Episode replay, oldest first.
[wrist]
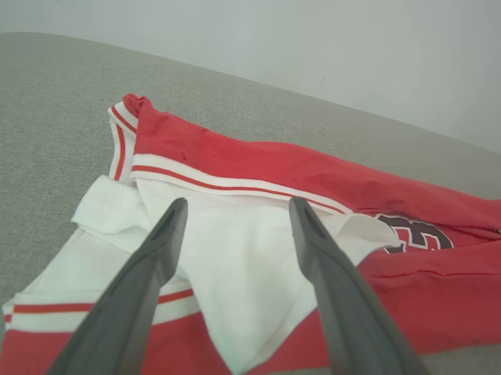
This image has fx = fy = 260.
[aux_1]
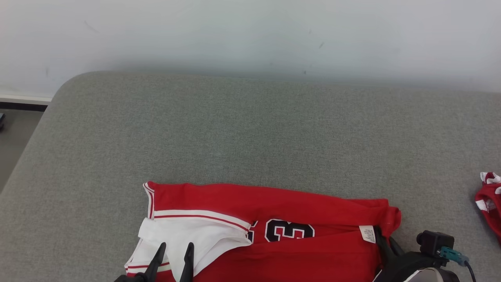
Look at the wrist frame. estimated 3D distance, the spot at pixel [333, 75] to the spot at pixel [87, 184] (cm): 62
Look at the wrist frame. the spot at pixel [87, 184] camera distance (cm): 17
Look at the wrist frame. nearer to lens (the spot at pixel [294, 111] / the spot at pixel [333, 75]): spot at pixel [294, 111]
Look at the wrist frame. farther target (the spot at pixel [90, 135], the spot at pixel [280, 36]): spot at pixel [280, 36]
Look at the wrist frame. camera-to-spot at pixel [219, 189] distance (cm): 19
